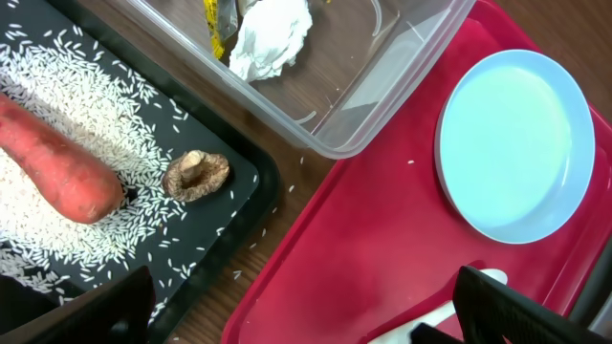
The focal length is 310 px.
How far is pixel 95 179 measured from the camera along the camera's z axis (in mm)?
192

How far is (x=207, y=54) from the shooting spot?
0.154m

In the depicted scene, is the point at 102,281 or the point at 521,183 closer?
the point at 102,281

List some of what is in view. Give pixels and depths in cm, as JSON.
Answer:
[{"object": "rice", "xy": [57, 96], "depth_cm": 21.6}, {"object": "yellow wrapper", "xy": [218, 19], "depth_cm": 20.2}, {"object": "pale blue plate", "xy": [516, 143], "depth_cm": 31.5}, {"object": "black tray", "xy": [237, 176], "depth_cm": 24.8}, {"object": "crumpled tissue", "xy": [273, 33], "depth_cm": 22.6}, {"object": "carrot", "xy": [57, 162], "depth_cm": 18.6}]

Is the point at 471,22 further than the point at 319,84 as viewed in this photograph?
Yes

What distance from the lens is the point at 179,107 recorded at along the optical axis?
236mm

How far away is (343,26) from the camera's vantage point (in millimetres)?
269

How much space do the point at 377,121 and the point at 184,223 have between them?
0.536 feet

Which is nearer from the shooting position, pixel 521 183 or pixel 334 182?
pixel 334 182

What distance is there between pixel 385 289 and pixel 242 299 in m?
0.129

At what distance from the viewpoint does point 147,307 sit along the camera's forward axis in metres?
0.092

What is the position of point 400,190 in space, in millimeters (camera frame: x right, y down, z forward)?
(86, 16, 284)

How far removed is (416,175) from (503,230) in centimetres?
11.1

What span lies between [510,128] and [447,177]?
90mm

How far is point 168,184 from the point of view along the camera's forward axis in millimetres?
208

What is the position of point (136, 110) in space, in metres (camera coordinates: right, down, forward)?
(-0.126, -0.046, 0.228)

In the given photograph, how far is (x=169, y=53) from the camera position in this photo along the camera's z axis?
23.5 cm

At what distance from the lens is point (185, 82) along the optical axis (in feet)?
0.780
